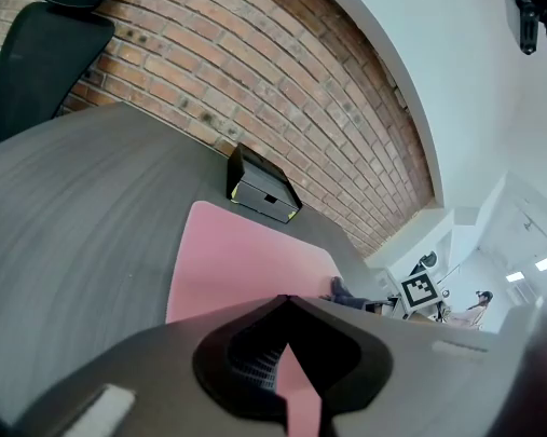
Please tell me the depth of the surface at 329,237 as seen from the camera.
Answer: 26.0 inches
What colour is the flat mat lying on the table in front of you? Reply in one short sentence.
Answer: The mat is pink.
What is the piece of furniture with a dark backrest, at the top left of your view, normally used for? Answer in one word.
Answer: Sitting
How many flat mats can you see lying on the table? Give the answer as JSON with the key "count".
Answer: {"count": 1}
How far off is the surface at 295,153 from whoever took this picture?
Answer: 24.6 inches
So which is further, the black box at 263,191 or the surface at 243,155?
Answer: the surface at 243,155
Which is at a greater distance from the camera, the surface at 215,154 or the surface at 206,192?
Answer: the surface at 215,154
